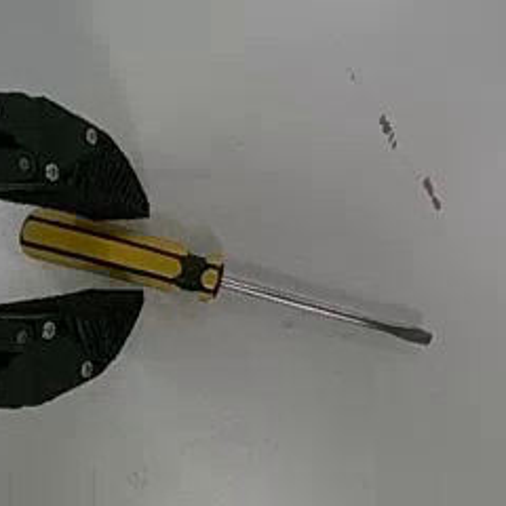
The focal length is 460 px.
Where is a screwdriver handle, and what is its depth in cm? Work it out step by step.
Pixel: (70, 241)
Edges: (24, 229), (221, 278)
Apparent size = √((221 - 24)² + (278 - 229)²) = 203 px
Actual size ≈ 7.5 cm
Depth = focal length · actual size / apparent size = 460 · 7.5 / 203 = 17.0 cm
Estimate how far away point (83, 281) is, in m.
0.188
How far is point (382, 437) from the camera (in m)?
0.213
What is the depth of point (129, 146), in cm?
18.7
